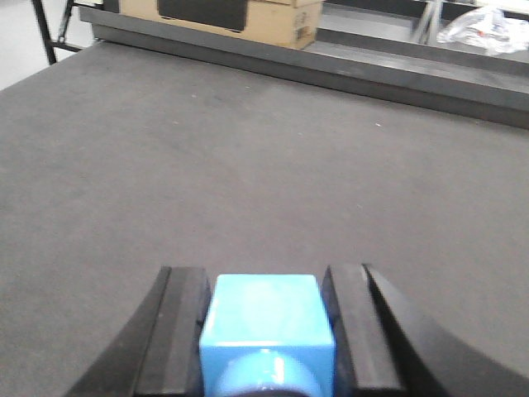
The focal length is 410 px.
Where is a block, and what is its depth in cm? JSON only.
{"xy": [265, 318], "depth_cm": 9.6}
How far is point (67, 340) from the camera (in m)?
0.454
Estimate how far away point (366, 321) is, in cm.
9.2
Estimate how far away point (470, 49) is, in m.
1.425
